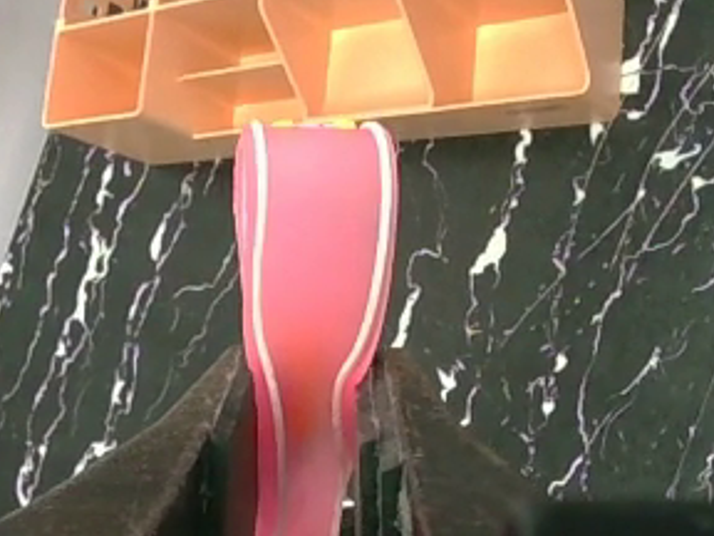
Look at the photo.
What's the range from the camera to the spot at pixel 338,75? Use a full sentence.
The camera is separated from the spot at pixel 338,75 by 547 mm.
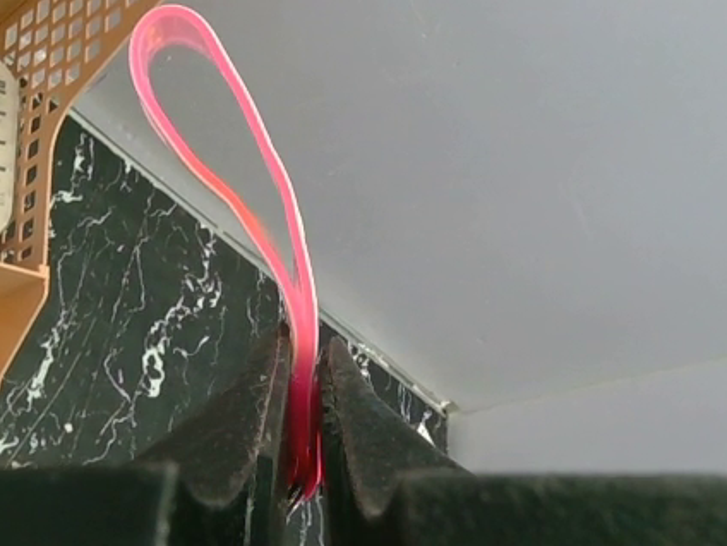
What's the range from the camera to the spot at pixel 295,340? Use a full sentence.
The camera is separated from the spot at pixel 295,340 by 131 mm.
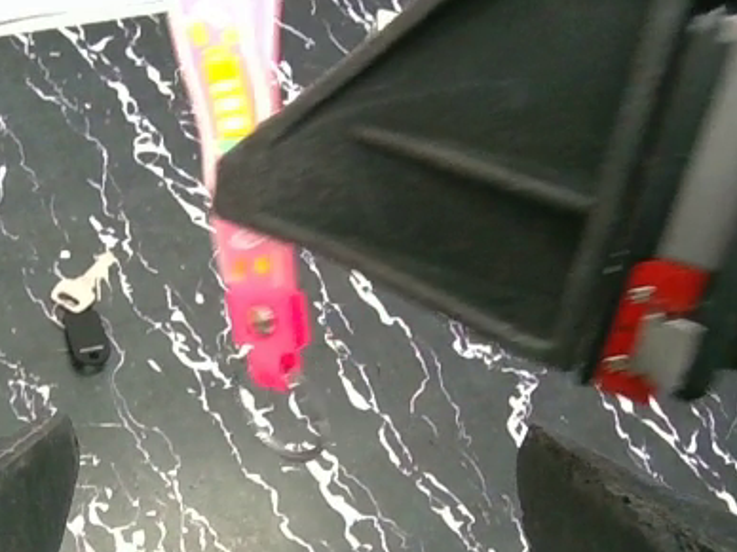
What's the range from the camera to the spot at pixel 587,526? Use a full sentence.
The camera is separated from the spot at pixel 587,526 by 114 mm.
